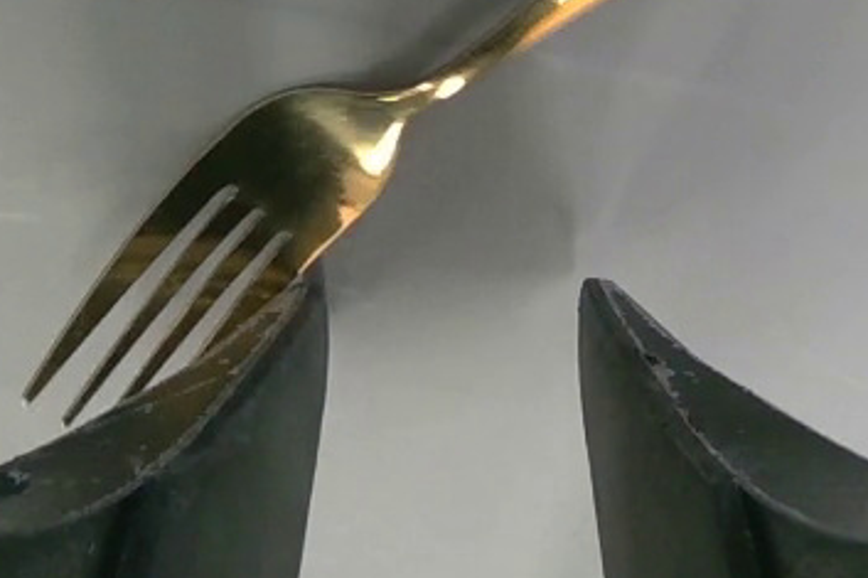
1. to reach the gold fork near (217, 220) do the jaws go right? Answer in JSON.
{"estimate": false}
